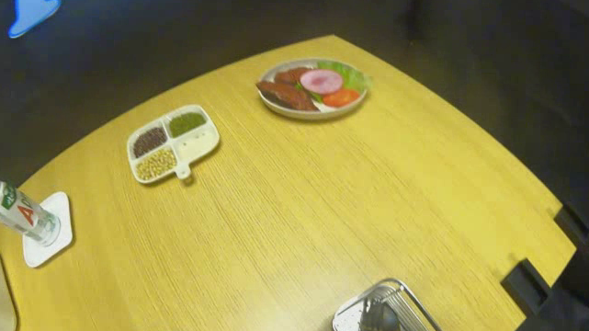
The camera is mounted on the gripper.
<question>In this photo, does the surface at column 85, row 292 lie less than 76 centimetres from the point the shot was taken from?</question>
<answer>yes</answer>
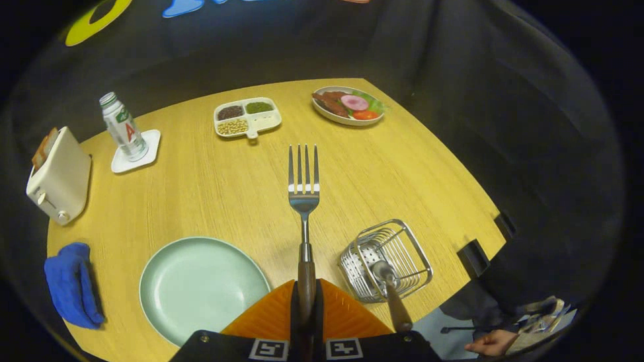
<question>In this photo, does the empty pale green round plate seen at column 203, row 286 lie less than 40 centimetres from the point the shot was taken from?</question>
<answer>yes</answer>
